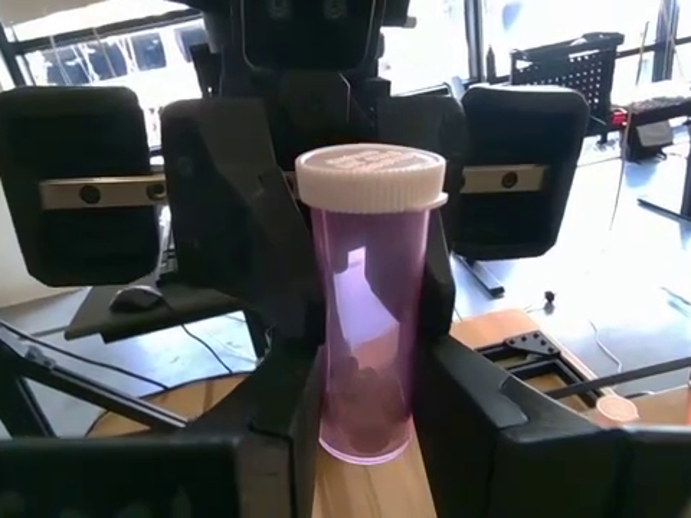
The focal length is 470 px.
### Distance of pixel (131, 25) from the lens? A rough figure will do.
~3.0 m.

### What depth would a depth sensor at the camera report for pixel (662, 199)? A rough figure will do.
~3.2 m.

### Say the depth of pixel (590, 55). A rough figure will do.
~2.2 m.

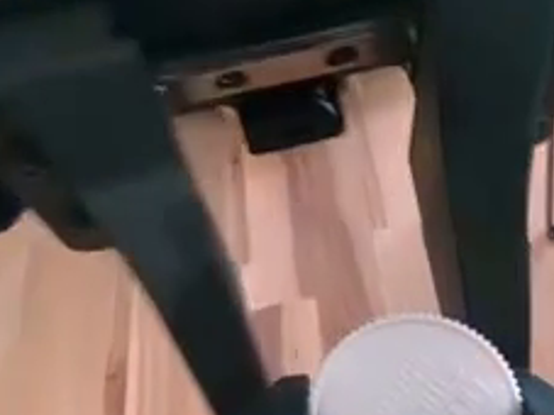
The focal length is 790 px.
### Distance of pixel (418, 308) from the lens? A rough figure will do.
~0.5 m.

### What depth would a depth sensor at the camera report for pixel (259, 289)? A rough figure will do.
~0.5 m.

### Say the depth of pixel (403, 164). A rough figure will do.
~0.6 m.

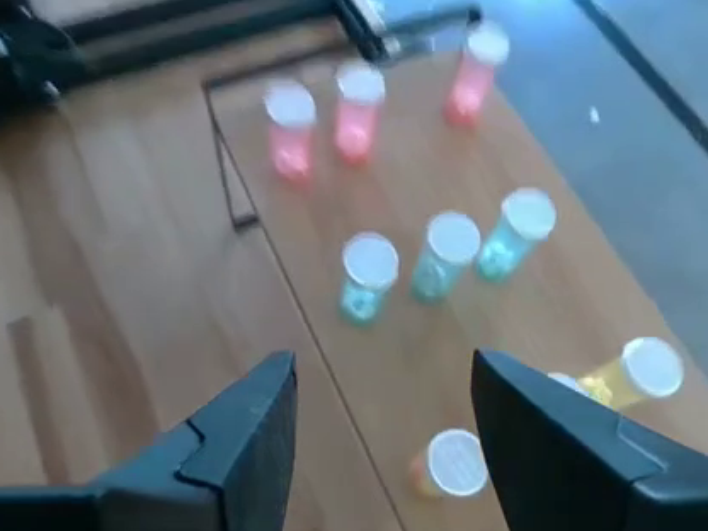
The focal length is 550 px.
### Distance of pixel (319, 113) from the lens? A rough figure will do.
~0.4 m.

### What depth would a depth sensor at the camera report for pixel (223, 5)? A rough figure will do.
~0.6 m.

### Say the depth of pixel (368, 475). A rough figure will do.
~0.4 m.

